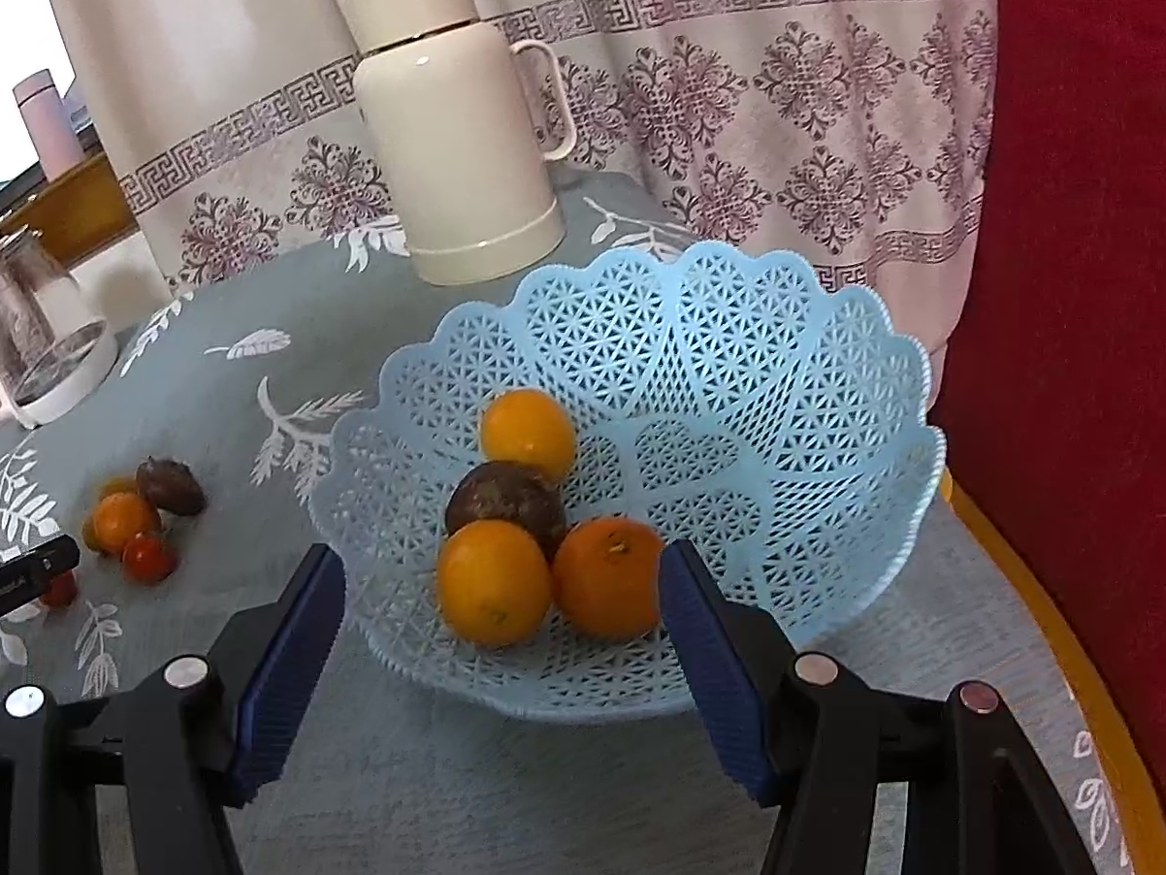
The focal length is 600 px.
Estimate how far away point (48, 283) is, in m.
0.485
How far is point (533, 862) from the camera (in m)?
0.122
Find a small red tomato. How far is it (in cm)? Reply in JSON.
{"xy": [147, 556], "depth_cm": 25.7}
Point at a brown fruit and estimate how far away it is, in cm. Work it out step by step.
Position in the image: (498, 491)
Edge pixels: (455, 491), (565, 519)
Size in the image = sqrt((565 - 455)^2 + (519 - 491)^2) = 114 px
Physical size ≈ 4.0 cm
Distance from the camera = focal length * physical size / size in the image = 600 * 4.0 / 114 = 21.1 cm
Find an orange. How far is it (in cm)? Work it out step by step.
Position in the image: (493, 573)
Edge pixels: (437, 583), (552, 583)
Size in the image = 552 - 437 = 115 px
Physical size ≈ 3.4 cm
Distance from the camera = focal length * physical size / size in the image = 600 * 3.4 / 115 = 17.7 cm
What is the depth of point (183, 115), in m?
0.562
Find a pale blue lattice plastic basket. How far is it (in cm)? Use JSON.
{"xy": [746, 407], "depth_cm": 23.6}
